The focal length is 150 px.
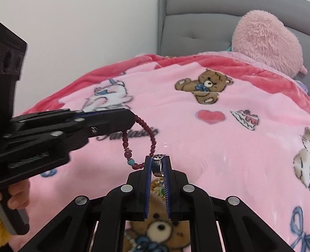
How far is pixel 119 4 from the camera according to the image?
731 mm

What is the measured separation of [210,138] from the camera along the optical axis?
337 millimetres

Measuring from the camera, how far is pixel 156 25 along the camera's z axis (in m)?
1.007

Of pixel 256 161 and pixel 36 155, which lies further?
pixel 256 161

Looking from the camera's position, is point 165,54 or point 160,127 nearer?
point 160,127

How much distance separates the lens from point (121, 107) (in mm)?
456

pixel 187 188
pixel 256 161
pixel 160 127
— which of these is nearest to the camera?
pixel 187 188

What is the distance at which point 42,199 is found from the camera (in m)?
0.231

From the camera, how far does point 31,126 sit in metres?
0.097

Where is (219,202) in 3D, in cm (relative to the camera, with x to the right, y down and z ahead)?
(3.5, 4.2, 6.7)

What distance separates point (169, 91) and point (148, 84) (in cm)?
10.0

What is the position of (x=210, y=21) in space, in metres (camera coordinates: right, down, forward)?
(0.357, -0.668, 0.719)

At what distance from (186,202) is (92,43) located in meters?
0.985

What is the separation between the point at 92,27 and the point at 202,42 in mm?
703

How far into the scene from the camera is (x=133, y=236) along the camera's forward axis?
0.190 m

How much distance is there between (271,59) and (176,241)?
2.536 ft

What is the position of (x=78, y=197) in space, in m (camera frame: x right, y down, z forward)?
(-0.042, 0.039, 0.066)

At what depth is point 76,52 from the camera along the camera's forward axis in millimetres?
726

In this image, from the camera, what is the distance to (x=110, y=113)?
0.383ft

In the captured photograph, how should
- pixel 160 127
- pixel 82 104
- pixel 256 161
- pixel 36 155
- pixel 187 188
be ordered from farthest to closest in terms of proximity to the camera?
pixel 82 104, pixel 160 127, pixel 256 161, pixel 187 188, pixel 36 155

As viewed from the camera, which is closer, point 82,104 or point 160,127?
point 160,127

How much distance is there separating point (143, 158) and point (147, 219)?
5.31 inches

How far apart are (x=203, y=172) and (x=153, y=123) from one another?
185 millimetres
